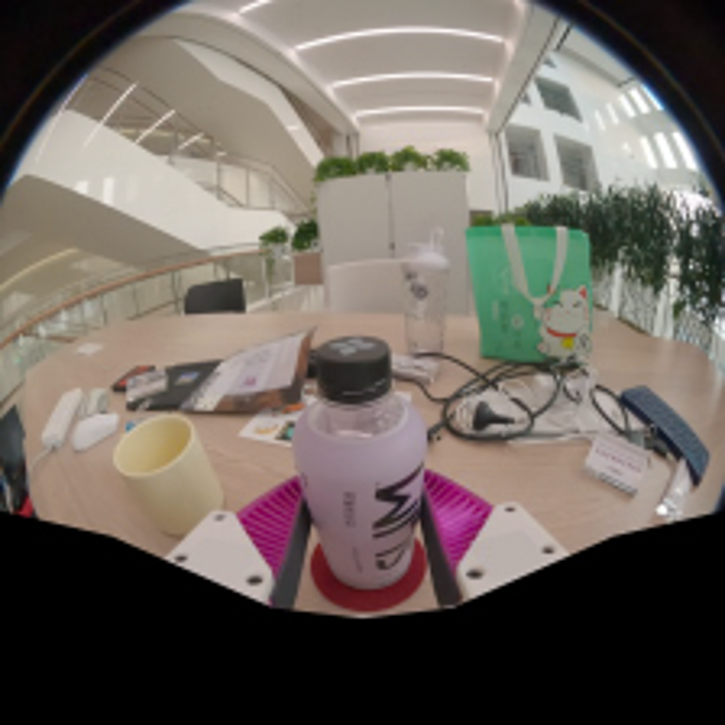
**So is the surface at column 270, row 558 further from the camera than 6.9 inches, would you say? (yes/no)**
no

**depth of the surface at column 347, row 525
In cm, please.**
10.3

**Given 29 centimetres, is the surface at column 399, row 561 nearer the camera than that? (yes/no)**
yes

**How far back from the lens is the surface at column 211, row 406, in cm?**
39.1

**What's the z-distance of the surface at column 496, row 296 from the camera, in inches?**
18.7

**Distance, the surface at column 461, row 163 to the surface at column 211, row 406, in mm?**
2971

